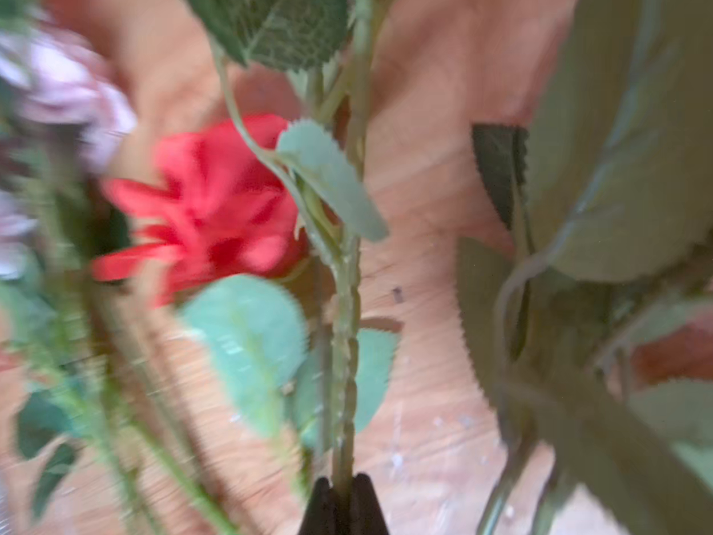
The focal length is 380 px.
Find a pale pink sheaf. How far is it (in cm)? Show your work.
Position in the image: (68, 91)
Edge pixels: (23, 117), (103, 59)
Span in the image = √((103 − 23)² + (117 − 59)²) = 99 px
Physical span ≈ 4.7 cm
Depth = focal length × physical span / span in the image = 380 × 4.7 / 99 = 18.0 cm
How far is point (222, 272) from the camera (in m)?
0.122
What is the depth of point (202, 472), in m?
0.190
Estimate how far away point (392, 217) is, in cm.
14.4
